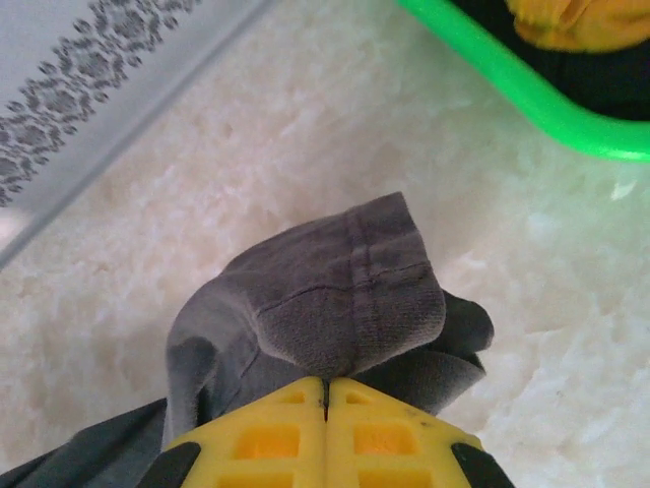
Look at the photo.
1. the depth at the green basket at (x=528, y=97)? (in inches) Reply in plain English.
The green basket at (x=528, y=97) lies at roughly 7.4 inches from the camera.
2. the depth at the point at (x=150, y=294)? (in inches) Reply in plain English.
The point at (x=150, y=294) lies at roughly 16.5 inches from the camera.
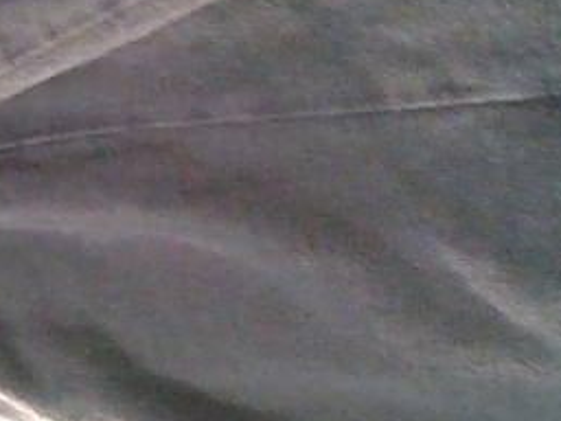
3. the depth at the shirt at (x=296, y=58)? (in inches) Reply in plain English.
The shirt at (x=296, y=58) lies at roughly 6.7 inches from the camera.
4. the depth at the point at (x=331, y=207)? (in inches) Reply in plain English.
The point at (x=331, y=207) lies at roughly 7.1 inches from the camera.
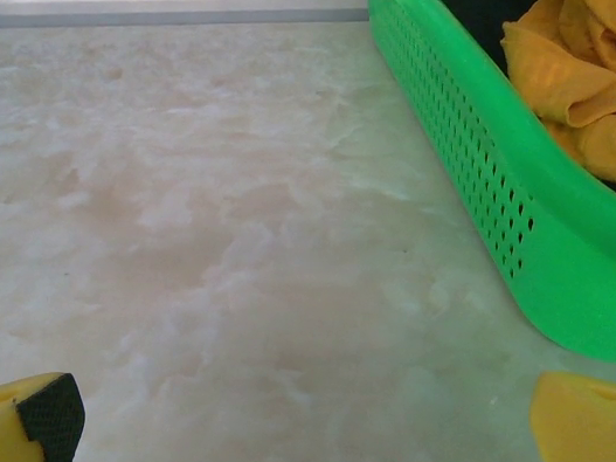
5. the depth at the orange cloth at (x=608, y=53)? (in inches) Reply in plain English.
The orange cloth at (x=608, y=53) lies at roughly 7.5 inches from the camera.
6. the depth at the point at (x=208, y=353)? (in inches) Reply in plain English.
The point at (x=208, y=353) lies at roughly 7.4 inches from the camera.
